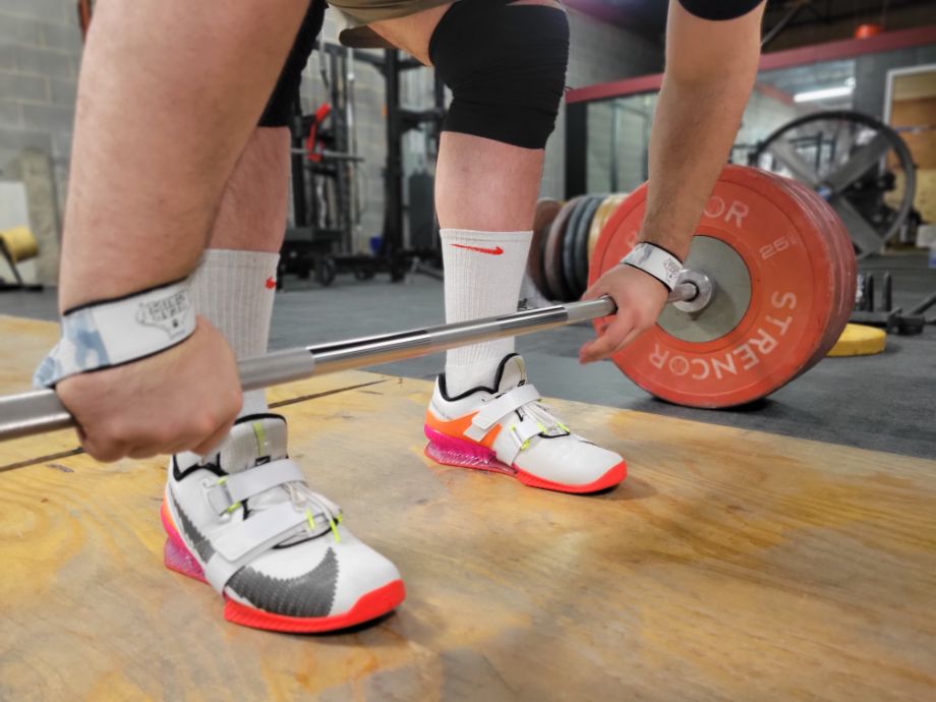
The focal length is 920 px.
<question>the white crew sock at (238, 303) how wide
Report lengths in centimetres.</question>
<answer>7.6</answer>
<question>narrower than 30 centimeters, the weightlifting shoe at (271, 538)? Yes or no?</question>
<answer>yes</answer>
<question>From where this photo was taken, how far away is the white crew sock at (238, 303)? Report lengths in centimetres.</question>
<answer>91.0</answer>
